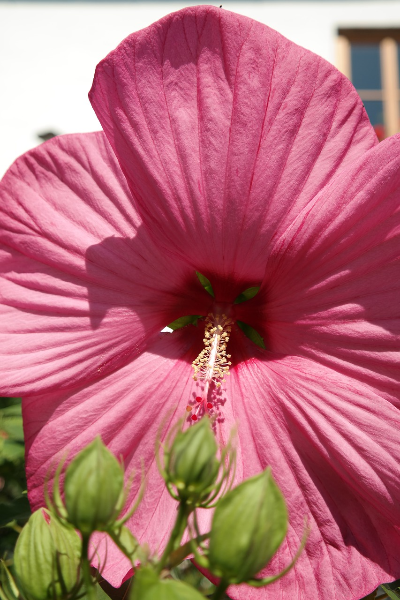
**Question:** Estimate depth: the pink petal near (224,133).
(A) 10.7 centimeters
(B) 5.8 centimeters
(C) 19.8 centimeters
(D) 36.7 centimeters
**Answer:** (D)

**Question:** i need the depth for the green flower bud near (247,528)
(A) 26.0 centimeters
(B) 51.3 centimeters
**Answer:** (A)

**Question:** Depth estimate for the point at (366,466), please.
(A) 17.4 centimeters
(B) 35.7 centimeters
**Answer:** (B)

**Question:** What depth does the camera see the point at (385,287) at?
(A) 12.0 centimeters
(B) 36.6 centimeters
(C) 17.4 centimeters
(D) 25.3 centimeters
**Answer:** (B)

